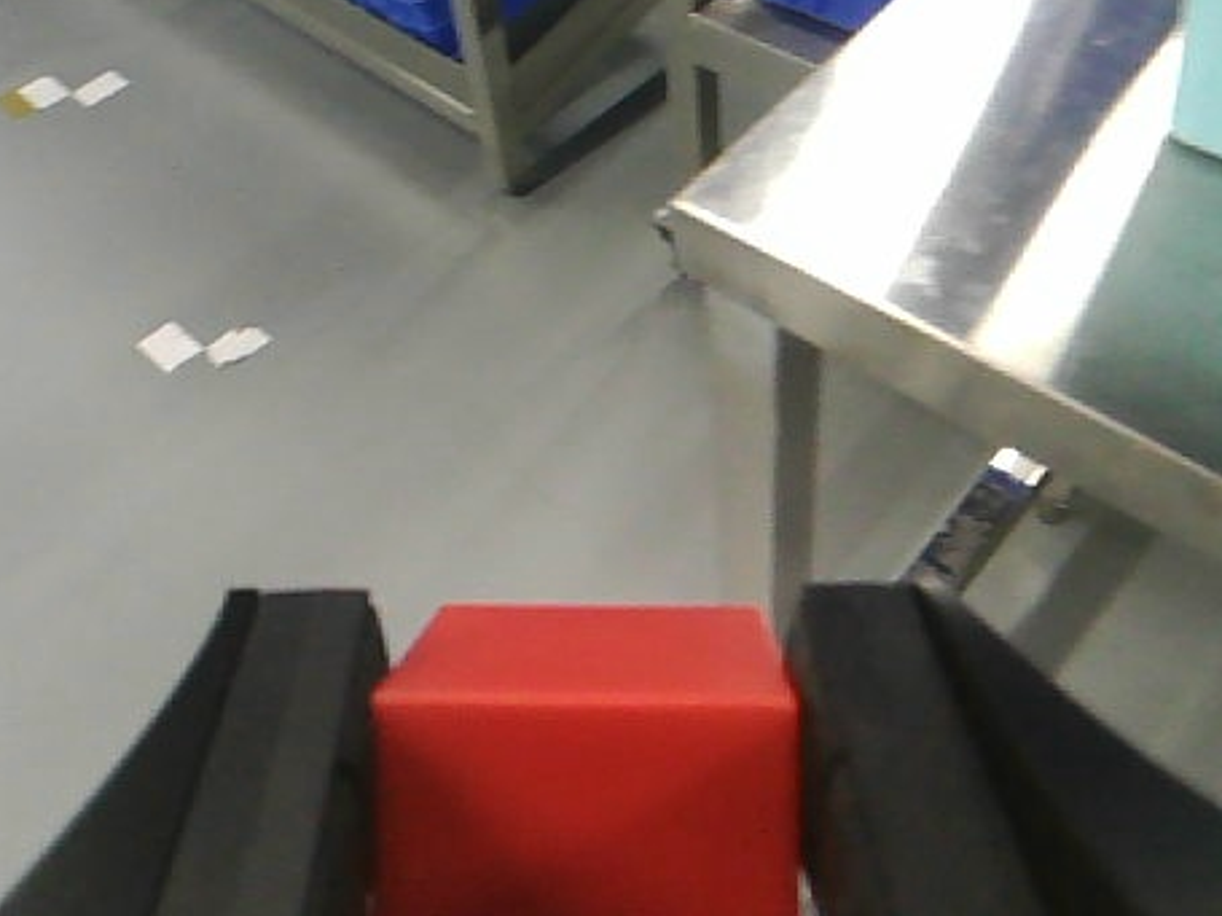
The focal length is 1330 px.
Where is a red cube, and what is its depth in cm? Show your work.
Position in the image: (589, 842)
Edge pixels: (380, 805), (796, 805)
Apparent span = 796 − 380 = 416 px
Real span ≈ 3.3 cm
Depth = focal length × real span ÷ apparent span = 1330 × 3.3 ÷ 416 = 10.6 cm
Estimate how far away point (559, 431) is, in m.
1.349
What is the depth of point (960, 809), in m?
0.085
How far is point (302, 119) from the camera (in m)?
1.704
